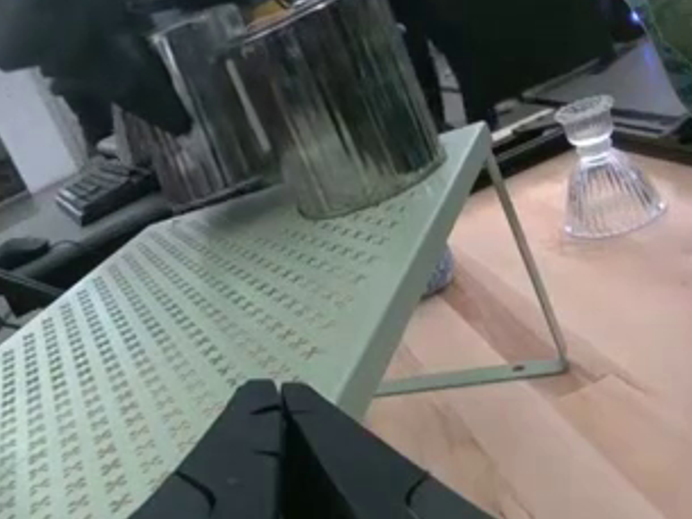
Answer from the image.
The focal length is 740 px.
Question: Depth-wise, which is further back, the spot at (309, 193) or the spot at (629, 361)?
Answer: The spot at (629, 361).

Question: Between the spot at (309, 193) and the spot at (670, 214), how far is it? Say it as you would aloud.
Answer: Thirty-four centimetres.

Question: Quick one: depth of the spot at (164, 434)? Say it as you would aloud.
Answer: Twenty-two centimetres.

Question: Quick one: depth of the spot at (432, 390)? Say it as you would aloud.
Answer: Forty-eight centimetres.

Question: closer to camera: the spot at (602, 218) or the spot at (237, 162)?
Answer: The spot at (237, 162).

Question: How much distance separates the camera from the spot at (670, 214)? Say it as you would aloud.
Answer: Fifty-nine centimetres.

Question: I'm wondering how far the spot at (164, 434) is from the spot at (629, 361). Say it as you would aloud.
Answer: Thirty-one centimetres.

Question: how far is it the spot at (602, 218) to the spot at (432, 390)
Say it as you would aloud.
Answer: Twenty-two centimetres.

